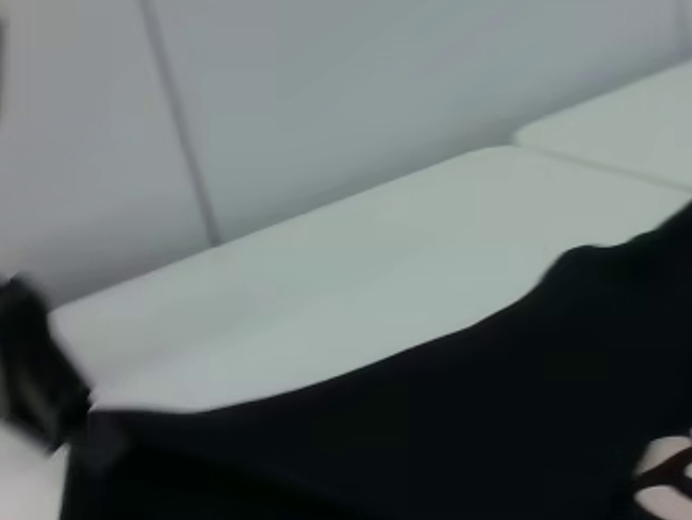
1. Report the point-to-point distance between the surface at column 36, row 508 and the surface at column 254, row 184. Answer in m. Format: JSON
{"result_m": 0.335}
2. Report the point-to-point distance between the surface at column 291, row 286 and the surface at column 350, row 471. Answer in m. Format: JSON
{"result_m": 0.229}
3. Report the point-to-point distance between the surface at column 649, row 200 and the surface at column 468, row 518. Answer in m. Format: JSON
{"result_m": 0.304}
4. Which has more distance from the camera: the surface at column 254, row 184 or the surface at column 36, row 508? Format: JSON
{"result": "surface at column 254, row 184"}
